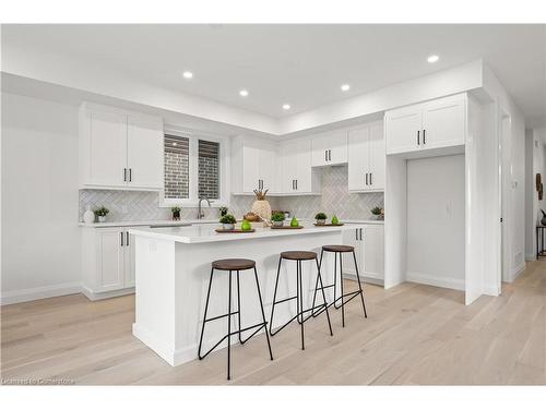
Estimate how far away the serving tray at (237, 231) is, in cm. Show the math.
Edges: (214, 231), (254, 231)
Real size ≈ 31.5 cm
Size in the image = 254 − 214 = 40 px
Focal length ≈ 320 px
Distance from the camera = focal length × real size / size in the image = 320 × 31.5 / 40 = 252.0 cm
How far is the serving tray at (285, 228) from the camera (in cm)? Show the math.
Edges: (270, 227), (304, 227)
Real size ≈ 31.2 cm
Size in the image = 304 − 270 = 34 px
Distance from the camera = focal length × real size / size in the image = 320 × 31.2 / 34 = 293.6 cm
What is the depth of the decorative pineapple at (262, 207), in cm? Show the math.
Edges: (263, 190), (263, 220)
Real size ≈ 29.3 cm
Size in the image = 220 − 190 = 30 px
Distance from the camera = focal length × real size / size in the image = 320 × 29.3 / 30 = 312.5 cm
